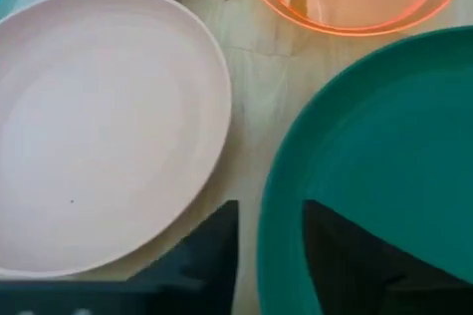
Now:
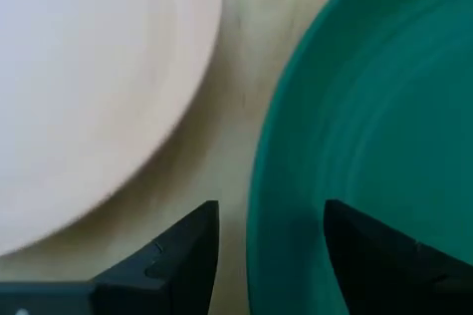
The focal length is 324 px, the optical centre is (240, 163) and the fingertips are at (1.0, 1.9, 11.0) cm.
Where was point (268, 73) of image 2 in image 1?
[264, 140]
